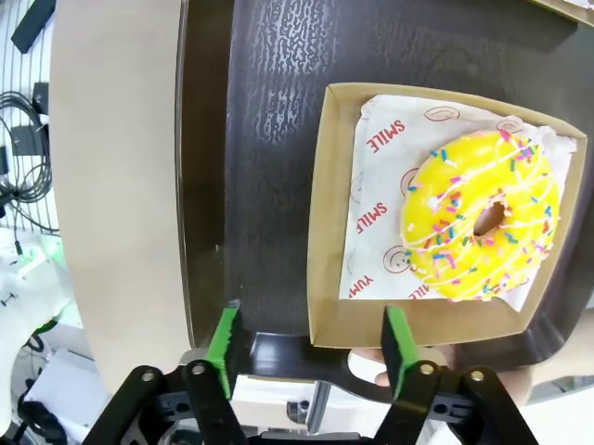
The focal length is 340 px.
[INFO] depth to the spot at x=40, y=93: 446 millimetres.
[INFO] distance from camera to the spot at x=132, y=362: 508 millimetres.
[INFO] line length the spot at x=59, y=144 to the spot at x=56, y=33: 154 millimetres.
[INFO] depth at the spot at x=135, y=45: 319 millimetres.
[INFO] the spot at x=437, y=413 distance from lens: 87 millimetres.
